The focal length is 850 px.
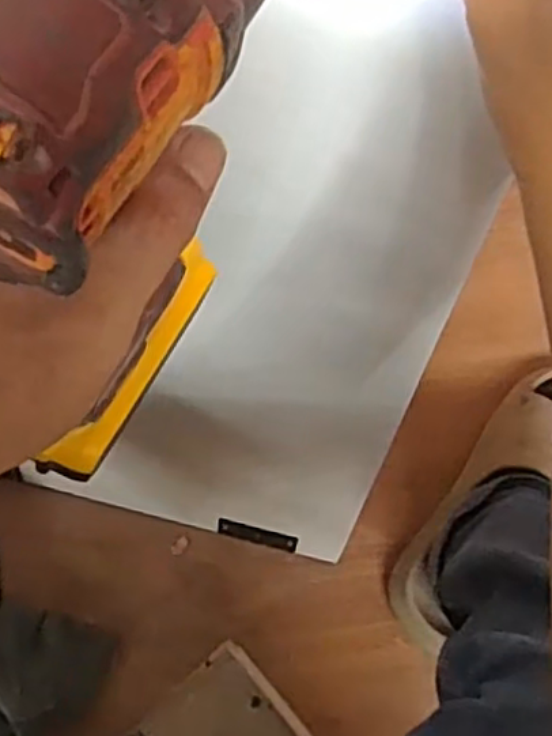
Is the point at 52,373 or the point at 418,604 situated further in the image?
the point at 418,604

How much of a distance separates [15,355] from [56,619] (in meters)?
0.626

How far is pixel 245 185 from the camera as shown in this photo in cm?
41.3

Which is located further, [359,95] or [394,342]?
[394,342]

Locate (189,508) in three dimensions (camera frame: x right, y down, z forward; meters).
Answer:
(-0.080, 0.127, 0.796)

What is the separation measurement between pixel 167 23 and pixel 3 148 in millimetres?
47

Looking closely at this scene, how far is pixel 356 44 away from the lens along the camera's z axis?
1.087 ft

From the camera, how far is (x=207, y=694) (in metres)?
0.558

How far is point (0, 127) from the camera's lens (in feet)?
0.456

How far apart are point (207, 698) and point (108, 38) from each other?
1.591 feet

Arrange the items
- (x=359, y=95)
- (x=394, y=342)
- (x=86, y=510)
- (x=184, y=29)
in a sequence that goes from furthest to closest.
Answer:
(x=86, y=510) > (x=394, y=342) > (x=359, y=95) > (x=184, y=29)

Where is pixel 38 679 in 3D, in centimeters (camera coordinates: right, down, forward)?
(-20.3, 26.3, 74.8)

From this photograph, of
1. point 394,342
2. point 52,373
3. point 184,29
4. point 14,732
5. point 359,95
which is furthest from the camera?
point 14,732

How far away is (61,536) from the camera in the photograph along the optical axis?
82.6cm

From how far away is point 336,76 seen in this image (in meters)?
0.347

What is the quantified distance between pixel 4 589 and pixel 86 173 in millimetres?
723

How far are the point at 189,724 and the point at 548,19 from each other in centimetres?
46.8

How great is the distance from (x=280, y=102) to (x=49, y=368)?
0.648 ft

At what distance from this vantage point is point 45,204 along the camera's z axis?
151 mm

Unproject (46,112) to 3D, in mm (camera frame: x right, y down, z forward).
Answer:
(-41, -46, 146)

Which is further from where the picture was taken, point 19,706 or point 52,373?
point 19,706

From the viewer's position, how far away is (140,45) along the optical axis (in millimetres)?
158

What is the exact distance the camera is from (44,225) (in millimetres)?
153
